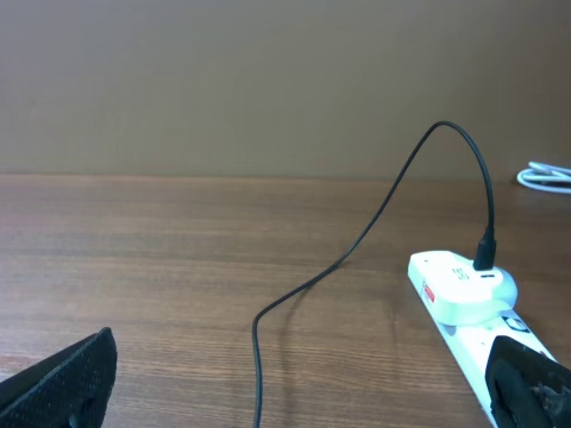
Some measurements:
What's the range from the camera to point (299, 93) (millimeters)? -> Close to 564 mm.
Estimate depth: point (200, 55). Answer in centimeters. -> It's about 54.9 cm away.
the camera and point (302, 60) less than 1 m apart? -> Yes.
